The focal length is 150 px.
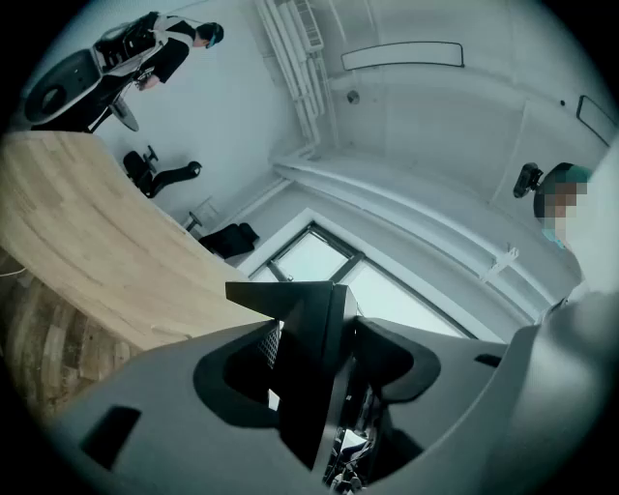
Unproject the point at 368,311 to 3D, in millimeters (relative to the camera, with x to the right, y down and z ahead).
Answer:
(561, 667, 1391)

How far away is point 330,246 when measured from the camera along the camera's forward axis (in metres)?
1.911

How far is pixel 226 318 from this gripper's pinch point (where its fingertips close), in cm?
66.2

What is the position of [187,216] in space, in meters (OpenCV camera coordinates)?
(-1.974, -0.491, 1.837)

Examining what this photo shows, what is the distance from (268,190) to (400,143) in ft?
6.980

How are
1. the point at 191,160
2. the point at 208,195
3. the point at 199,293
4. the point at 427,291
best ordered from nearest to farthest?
the point at 199,293, the point at 427,291, the point at 191,160, the point at 208,195

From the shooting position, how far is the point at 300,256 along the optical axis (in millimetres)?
1997

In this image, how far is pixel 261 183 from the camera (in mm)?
2431

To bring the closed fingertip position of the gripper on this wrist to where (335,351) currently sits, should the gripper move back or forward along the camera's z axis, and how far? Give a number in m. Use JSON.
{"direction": "back", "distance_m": 0.043}

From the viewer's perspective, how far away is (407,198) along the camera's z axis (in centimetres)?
98.0

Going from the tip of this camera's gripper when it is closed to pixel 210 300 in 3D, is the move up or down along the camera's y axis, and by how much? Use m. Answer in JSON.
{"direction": "down", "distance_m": 0.180}

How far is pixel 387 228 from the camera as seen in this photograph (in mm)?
1424

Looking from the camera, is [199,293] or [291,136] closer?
[199,293]

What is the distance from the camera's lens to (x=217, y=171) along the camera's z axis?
1838 mm

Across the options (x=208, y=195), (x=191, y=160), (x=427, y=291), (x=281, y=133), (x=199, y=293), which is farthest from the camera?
(x=281, y=133)

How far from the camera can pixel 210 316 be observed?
1.568 feet

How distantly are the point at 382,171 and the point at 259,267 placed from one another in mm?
2207

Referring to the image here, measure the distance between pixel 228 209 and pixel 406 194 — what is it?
2.544 meters

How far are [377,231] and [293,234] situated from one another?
116.7cm

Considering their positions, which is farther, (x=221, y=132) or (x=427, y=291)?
(x=221, y=132)

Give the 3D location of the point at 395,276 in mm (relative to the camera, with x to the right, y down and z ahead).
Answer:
(865, 315, 1423)

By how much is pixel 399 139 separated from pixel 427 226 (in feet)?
5.136

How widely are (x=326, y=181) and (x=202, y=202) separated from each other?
191.2cm

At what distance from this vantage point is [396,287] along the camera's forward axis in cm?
140.9

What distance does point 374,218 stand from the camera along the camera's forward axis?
1.476 meters

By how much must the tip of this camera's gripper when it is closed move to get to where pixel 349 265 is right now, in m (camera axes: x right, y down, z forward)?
(0.400, 0.151, 1.516)
